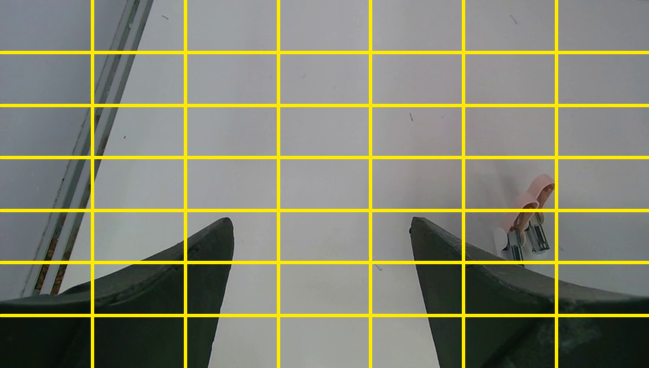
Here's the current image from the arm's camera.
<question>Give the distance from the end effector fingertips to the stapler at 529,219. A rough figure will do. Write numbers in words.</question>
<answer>Thirty-five centimetres</answer>
